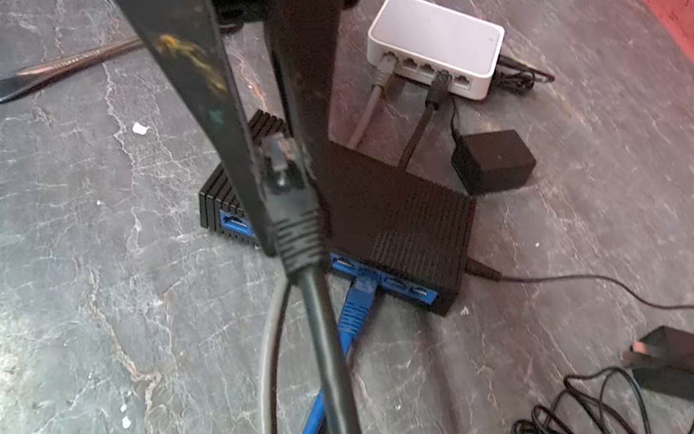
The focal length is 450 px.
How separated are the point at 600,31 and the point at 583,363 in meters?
0.415

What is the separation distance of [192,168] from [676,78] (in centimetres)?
52.6

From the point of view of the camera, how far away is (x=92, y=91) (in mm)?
313

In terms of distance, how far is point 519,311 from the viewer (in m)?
0.268

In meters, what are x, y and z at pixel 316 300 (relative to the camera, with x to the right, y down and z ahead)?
(-0.006, 0.019, 0.113)

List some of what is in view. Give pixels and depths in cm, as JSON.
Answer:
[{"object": "plug", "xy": [287, 174], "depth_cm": 13.0}, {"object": "black switch", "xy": [399, 220], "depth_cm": 25.5}]

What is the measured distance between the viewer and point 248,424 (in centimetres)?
21.8

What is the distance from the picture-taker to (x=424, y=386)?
0.773 ft

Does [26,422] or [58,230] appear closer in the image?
[26,422]

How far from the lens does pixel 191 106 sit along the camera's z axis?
0.404 ft

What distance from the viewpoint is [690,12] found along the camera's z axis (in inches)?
21.00

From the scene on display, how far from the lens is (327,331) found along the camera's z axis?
0.111 metres

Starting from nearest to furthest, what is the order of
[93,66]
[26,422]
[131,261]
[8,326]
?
[26,422] < [8,326] < [131,261] < [93,66]

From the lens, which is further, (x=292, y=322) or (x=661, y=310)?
(x=661, y=310)

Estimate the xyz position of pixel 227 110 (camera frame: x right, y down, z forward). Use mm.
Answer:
(-29, -25, 124)

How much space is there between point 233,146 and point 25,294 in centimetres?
16.6

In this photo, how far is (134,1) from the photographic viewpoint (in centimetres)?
11.3

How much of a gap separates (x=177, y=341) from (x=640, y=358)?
9.87 inches
